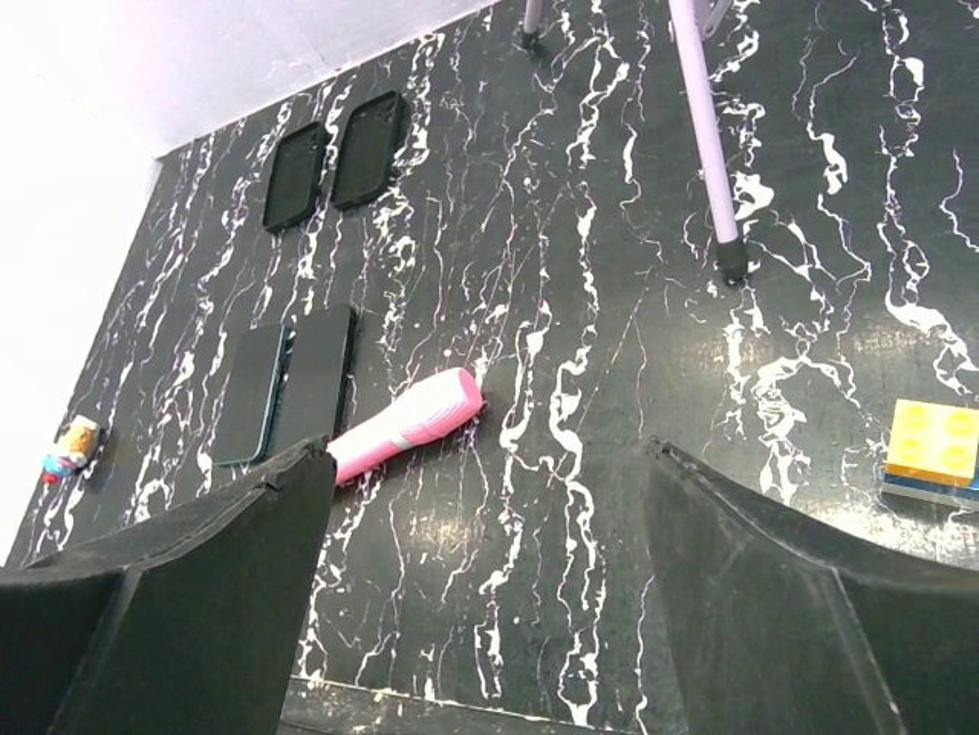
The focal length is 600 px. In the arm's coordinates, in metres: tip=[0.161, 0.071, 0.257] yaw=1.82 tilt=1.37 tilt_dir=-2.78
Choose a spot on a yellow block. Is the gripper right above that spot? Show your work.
Yellow block: pixel (933, 444)
Spot straight below the gripper: (693, 582)
Gap right in the image: about 0.123 m
Gap up in the image: about 0.043 m
Image right, in the arm's axes = (cos(yaw), sin(yaw)) = (cos(1.82), sin(1.82)) = (-0.247, 0.969)
Image up, in the arm's axes = (-sin(yaw), cos(yaw)) = (-0.969, -0.247)
Move = gap right * image right + gap up * image up = 0.123 * (-0.247, 0.969) + 0.043 * (-0.969, -0.247) = (-0.072, 0.109) m
New position = tip + move = (0.161, 0.071) + (-0.072, 0.109) = (0.089, 0.180) m
Distance to move = sqrt((-0.072)^2 + 0.109^2) = 0.131 m
Lined up (within 0.02 m)? 0.131 >= 0.02, so no
